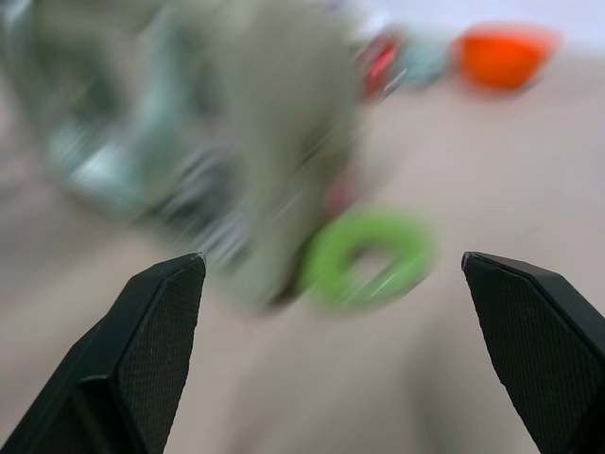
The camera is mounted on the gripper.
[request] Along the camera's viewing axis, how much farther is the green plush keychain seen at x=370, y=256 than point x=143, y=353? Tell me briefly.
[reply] 17.2 cm farther.
